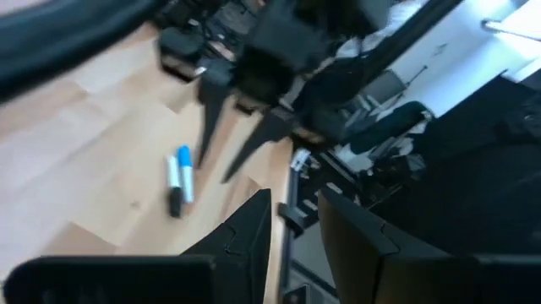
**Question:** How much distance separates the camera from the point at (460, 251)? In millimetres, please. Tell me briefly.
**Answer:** 1802 mm.

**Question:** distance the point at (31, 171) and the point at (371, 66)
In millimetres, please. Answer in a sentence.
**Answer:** It's about 558 mm.

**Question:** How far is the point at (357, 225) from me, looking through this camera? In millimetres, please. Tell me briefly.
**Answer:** Looks like 74 mm.

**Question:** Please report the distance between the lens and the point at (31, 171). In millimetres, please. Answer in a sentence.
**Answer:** I'd estimate 236 mm.

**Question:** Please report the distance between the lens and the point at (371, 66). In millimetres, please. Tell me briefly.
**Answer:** 557 mm or so.

